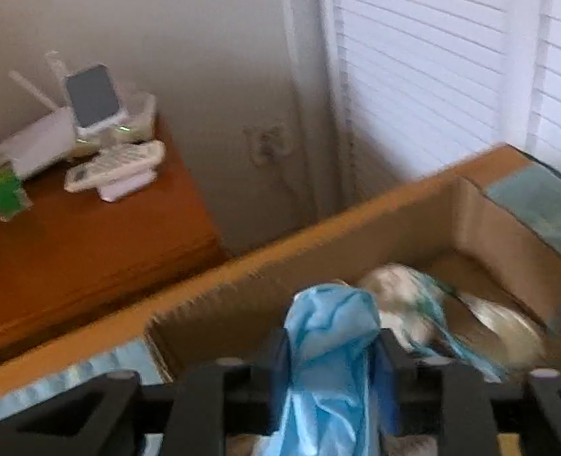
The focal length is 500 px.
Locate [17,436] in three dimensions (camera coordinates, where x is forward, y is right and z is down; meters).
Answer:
(0.068, -0.043, 0.034)

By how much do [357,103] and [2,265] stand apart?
63.8 centimetres

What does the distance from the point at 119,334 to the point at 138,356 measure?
3.0 cm

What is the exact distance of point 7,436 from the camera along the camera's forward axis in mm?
67

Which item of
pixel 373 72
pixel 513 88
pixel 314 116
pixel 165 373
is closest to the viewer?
pixel 165 373

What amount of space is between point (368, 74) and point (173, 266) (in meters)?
0.480

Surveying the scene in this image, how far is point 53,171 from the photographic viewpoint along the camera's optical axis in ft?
2.244

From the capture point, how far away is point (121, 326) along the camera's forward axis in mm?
365

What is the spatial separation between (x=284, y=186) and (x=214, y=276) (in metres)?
0.676

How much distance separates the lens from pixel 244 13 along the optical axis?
0.811m

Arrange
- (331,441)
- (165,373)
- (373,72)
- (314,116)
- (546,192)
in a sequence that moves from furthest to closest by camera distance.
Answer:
(314,116) > (373,72) > (546,192) > (165,373) > (331,441)

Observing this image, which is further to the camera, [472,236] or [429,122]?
[429,122]

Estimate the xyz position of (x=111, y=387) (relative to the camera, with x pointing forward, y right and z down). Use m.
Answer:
(0.090, -0.033, 0.031)

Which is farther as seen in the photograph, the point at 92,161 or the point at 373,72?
the point at 373,72

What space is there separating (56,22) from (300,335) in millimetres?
747

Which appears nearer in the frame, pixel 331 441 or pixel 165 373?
pixel 331 441

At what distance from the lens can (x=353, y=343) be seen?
5.26 inches

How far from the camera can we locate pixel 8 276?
52.4 centimetres

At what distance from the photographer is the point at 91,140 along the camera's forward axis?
26.21 inches

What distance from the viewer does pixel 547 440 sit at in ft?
0.227

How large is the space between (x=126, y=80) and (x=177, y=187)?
0.997 feet

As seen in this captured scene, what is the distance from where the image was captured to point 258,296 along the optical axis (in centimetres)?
29.4

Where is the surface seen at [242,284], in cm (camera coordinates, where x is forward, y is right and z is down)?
(28.5, -2.2, 3.2)
